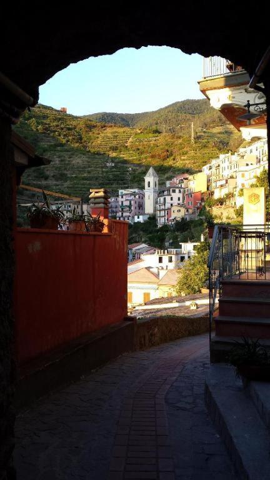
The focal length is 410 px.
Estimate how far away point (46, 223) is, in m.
5.520
